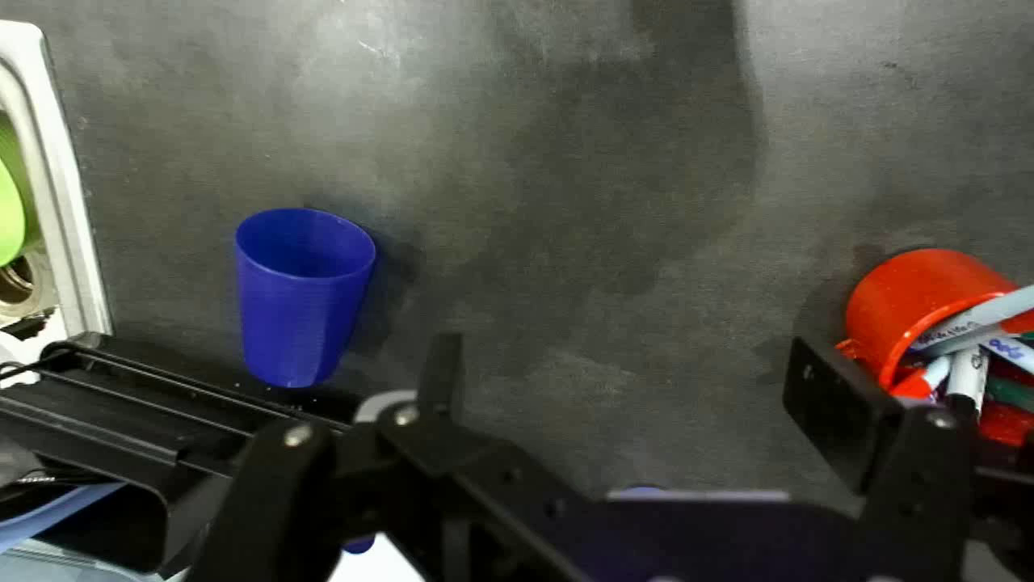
- In a horizontally flipped copy of this photo, which side would the red-and-white marker at column 923, row 382 be on compared with the blue cup at column 300, row 315, left or right?
- Left.
- Spin the picture half a turn in its own plane. Which side of the red-and-white marker at column 923, row 382 is the blue cup at column 300, row 315 on then, left or right?
- Right.
